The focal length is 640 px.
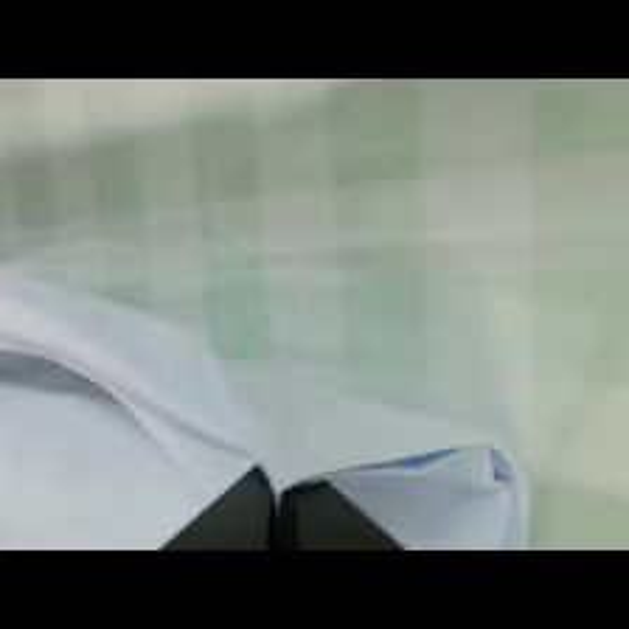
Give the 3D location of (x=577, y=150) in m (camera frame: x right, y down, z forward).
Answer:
(0.099, -0.065, 0.211)

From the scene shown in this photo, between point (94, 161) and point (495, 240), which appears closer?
point (495, 240)

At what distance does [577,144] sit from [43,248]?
1.023 feet

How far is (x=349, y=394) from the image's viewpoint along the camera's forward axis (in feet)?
0.93

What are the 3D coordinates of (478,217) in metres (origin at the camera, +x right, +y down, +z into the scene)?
(0.075, -0.048, 0.234)

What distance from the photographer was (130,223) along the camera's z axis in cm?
35.1

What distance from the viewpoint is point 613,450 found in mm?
219

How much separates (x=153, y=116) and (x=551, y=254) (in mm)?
205

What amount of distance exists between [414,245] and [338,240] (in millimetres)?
35

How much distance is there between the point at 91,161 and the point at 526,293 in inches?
9.82

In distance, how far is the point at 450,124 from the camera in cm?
23.4

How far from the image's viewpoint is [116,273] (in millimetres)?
367

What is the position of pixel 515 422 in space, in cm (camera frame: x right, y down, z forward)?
(9.0, 2.7, 24.0)

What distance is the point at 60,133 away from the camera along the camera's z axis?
0.37m

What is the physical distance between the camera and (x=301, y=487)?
0.552 feet

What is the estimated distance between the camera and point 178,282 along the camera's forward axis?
0.34 meters

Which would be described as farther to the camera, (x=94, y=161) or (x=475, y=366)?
(x=94, y=161)

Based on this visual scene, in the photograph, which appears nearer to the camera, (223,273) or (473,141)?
(473,141)

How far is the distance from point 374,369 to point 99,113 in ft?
0.68

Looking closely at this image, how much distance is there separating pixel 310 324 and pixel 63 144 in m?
0.20

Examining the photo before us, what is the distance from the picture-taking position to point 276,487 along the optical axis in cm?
17.4
